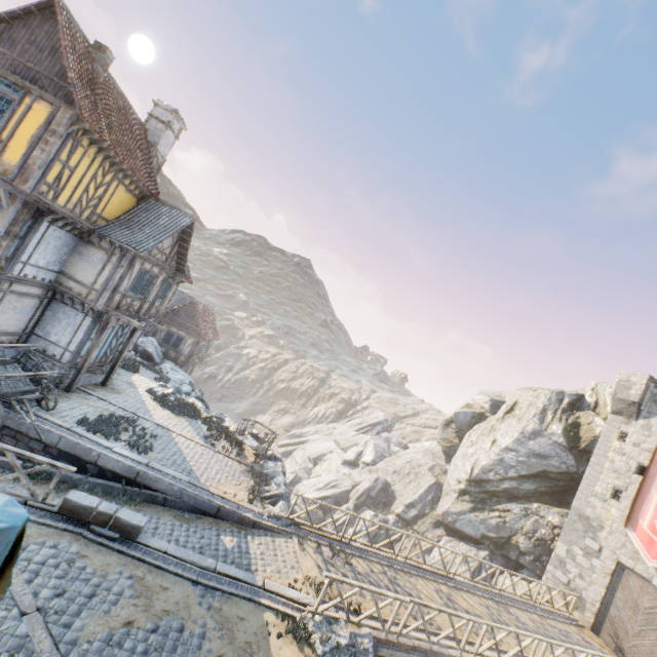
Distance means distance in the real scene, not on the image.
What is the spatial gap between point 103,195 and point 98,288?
395 centimetres

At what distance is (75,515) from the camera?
825 cm

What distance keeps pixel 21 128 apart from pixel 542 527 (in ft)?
112

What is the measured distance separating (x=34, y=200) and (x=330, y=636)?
16656 millimetres

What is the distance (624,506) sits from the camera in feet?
61.3

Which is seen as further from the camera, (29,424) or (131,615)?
(29,424)

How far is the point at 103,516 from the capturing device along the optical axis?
8383 mm

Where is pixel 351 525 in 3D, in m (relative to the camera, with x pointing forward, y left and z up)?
(30.73, -2.16, -18.39)

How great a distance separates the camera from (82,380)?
16016 millimetres

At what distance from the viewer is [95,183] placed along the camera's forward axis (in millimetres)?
13000

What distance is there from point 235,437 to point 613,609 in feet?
71.8

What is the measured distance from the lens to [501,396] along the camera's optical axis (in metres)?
36.1

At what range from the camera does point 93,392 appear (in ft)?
52.1

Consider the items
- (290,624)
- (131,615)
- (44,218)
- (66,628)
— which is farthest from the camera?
(44,218)

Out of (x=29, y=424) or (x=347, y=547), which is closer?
(x=29, y=424)

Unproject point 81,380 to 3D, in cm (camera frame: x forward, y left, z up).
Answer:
(1595, 1198, -252)

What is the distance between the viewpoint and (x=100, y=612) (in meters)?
6.59

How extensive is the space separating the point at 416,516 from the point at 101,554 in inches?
1116

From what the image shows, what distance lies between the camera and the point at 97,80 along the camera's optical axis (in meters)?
12.4

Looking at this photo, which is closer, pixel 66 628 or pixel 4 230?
pixel 66 628

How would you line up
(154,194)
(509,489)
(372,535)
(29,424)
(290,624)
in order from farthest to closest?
(372,535) > (509,489) > (154,194) > (29,424) > (290,624)

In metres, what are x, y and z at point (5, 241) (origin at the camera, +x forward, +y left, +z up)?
(11.65, 11.45, 3.08)

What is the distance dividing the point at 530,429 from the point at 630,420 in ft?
21.6
